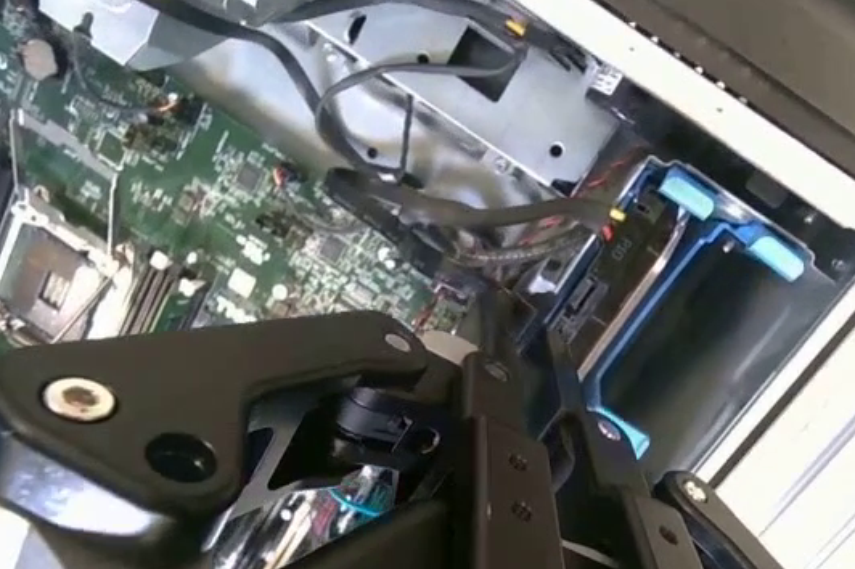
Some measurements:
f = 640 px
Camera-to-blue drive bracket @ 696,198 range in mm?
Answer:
183
